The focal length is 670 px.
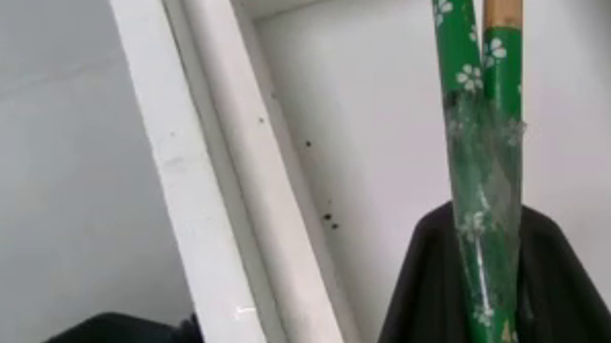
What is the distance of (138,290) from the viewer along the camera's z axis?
77.3 centimetres

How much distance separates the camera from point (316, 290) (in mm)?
235

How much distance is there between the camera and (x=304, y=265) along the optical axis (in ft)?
0.782

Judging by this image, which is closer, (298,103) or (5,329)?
(298,103)

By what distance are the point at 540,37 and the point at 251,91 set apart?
0.592ft

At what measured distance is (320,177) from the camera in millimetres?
394

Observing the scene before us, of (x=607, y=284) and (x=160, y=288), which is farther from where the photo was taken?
(x=160, y=288)

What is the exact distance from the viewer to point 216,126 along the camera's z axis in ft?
0.793

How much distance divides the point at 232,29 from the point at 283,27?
0.159 m

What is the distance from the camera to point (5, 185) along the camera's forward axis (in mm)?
849

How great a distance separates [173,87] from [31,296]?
0.644 metres

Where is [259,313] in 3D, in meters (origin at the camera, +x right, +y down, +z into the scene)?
(-0.013, 0.042, 0.200)

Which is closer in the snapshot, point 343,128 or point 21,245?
point 343,128

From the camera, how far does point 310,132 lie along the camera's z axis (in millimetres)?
406

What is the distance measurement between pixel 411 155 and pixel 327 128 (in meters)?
0.054

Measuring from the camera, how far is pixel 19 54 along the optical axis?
0.907 m

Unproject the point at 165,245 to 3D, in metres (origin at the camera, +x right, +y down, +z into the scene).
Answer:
(-0.154, 0.085, 0.791)
